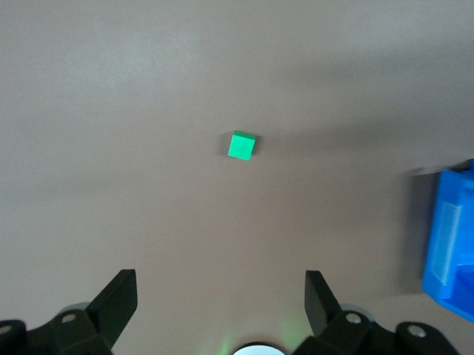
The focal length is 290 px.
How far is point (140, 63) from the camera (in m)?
0.438
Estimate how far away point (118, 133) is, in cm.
47.5
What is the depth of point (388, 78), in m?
0.442
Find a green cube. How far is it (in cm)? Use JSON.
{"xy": [242, 142], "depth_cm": 44.9}
